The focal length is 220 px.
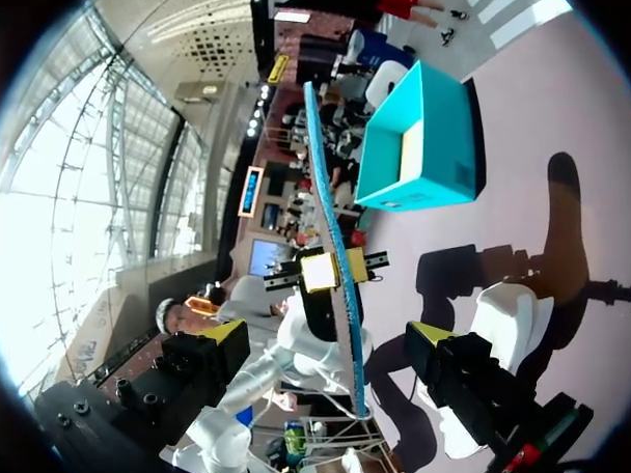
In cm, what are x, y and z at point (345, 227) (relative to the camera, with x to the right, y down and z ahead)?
(39.8, -12.0, 293.1)

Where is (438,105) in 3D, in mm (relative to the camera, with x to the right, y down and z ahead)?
(235, -261, 321)

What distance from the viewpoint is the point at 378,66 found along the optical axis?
7.216 ft

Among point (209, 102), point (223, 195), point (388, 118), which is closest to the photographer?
point (388, 118)

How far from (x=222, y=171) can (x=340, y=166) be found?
4749mm

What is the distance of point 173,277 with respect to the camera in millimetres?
5210

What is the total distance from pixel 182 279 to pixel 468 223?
6.79m

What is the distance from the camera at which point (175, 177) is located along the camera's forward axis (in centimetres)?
522.4

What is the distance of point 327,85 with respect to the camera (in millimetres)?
4341

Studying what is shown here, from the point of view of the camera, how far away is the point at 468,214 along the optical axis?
351 millimetres

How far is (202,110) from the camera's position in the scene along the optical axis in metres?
5.01

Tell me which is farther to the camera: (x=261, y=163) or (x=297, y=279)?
(x=261, y=163)

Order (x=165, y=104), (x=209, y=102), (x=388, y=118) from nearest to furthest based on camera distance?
(x=388, y=118), (x=165, y=104), (x=209, y=102)

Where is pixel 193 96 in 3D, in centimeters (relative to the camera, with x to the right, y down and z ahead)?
(-354.1, -401.5, 460.6)

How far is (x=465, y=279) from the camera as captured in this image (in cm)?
33.3

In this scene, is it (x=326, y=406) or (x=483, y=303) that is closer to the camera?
(x=483, y=303)

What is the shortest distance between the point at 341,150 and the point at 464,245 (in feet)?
15.74

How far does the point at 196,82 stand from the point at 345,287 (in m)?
6.96

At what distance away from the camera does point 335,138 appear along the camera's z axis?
462.6cm

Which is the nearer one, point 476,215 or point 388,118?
point 476,215

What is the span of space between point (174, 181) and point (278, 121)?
351.2cm

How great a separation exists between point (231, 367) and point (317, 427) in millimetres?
2312

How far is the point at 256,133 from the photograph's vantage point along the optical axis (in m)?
6.25
